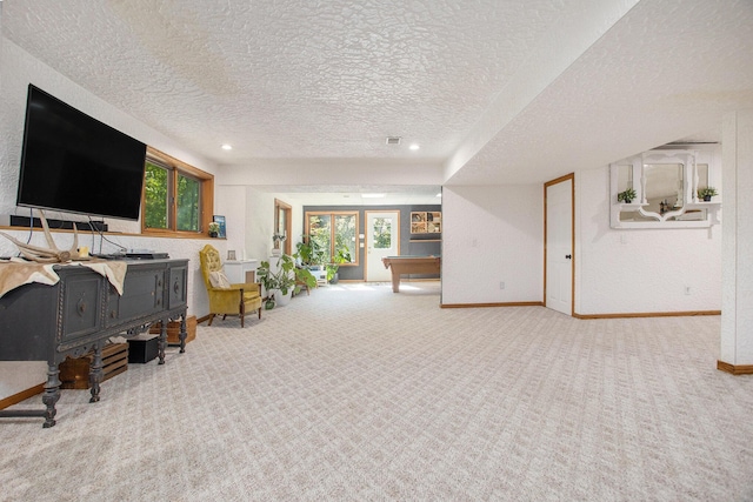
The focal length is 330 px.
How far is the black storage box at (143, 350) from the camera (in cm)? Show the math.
Edges: (127, 349), (158, 349)
Actual span ≈ 28.9 cm
Apparent span = 158 - 127 = 31 px
Depth = focal length × actual span / apparent span = 330 × 28.9 / 31 = 307.6 cm
